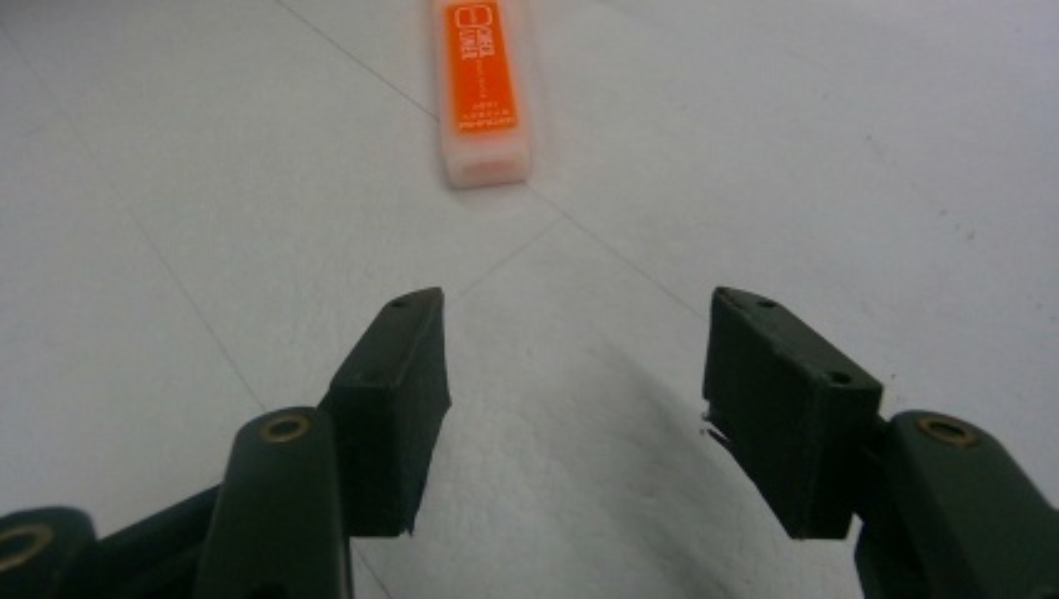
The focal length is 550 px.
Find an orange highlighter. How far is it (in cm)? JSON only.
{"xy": [480, 108], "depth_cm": 15.9}
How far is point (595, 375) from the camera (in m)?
0.129
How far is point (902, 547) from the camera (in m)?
0.060
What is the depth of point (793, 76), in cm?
18.4
